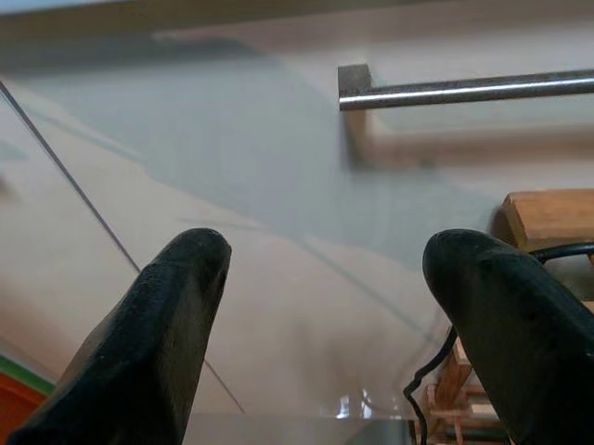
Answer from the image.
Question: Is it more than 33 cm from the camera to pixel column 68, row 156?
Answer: no

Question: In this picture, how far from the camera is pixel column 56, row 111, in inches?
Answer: 8.6 in

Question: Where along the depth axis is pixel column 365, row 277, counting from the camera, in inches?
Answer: 12.1 in

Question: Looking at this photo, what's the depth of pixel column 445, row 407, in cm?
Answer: 46.0 cm

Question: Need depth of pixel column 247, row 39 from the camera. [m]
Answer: 0.174 m

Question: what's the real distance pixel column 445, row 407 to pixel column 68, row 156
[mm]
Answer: 483 mm

